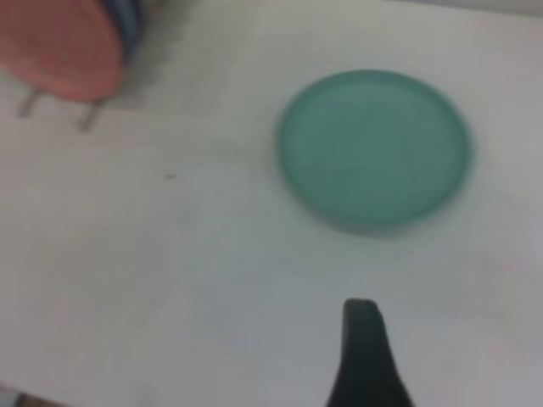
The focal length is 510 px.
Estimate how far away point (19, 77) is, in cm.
60.8
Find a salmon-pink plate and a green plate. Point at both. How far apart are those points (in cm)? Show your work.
Salmon-pink plate: pixel (61, 46), depth ~ 54.7 cm
Green plate: pixel (374, 144), depth ~ 54.6 cm
Offset in the image plane ~ 34.5 cm
Depth offset = 54.7 - 54.6 = 0.1 cm
Straight-line distance = sqrt(offset in the image plane**2 + depth offset**2) = sqrt(34.5**2 + 0.1**2) = 34.5 cm
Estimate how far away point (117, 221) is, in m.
0.532
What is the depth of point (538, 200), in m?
0.502
